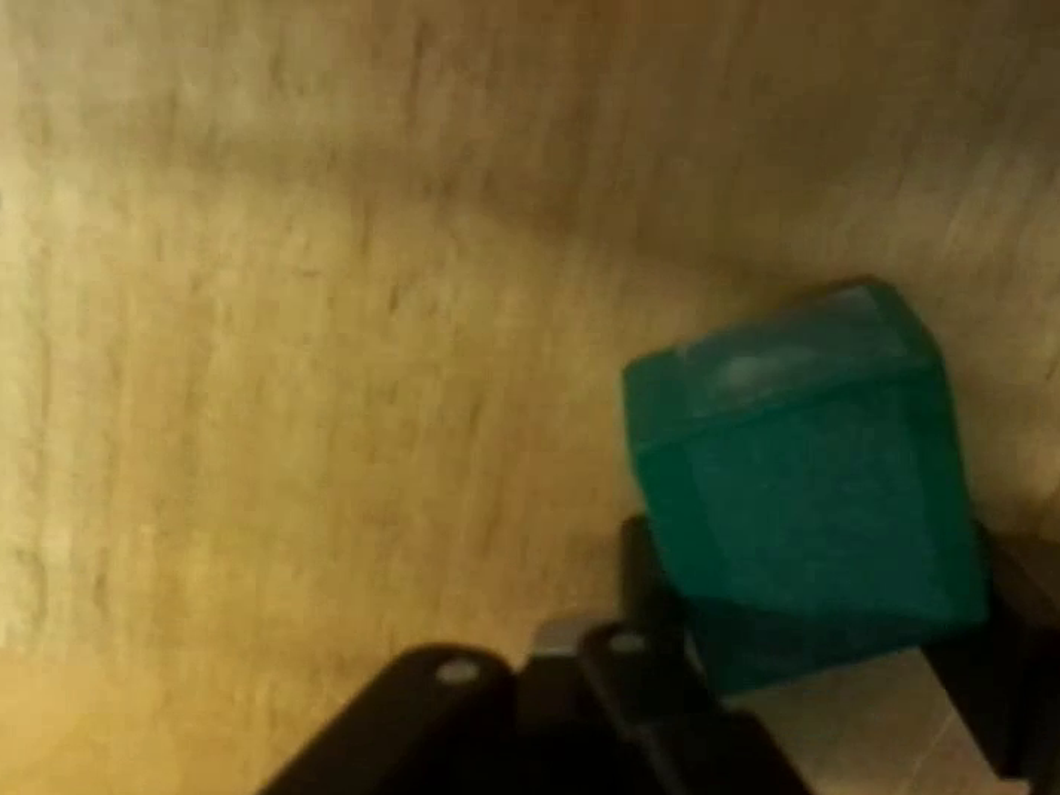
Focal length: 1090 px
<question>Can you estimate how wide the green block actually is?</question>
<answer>4.0 cm</answer>
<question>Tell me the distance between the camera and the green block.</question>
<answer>13.9 cm</answer>
